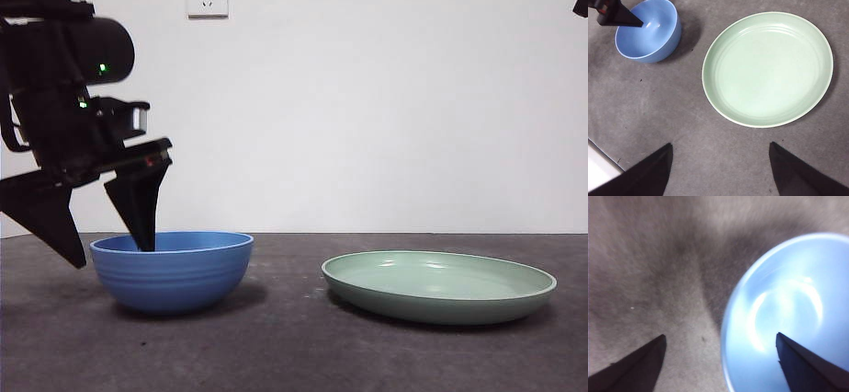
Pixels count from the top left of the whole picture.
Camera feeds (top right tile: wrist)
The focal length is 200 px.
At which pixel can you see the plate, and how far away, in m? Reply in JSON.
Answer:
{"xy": [768, 67], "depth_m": 0.340}

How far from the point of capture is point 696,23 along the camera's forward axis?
0.426m

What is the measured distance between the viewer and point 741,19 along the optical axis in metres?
0.362

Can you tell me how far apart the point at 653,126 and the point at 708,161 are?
12.5cm

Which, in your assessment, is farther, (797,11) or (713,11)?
(713,11)

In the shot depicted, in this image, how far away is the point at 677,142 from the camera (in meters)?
0.344

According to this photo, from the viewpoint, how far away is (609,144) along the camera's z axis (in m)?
0.384

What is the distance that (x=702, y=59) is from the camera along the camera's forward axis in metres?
0.389

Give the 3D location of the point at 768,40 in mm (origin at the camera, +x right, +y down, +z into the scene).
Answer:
(87, -100, 356)

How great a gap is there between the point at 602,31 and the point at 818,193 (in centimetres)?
58.2

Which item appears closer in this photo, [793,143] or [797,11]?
[793,143]

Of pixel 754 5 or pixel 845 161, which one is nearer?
pixel 845 161

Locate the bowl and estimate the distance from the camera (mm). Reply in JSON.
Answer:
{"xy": [649, 31], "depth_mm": 441}

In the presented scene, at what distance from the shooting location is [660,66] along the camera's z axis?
1.359ft

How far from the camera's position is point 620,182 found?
0.260ft

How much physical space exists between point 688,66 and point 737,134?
165 millimetres

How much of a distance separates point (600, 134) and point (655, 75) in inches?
6.15

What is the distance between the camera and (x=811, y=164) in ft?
0.896

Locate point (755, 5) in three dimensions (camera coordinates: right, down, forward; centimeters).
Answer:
(7.1, -17.9, 39.6)
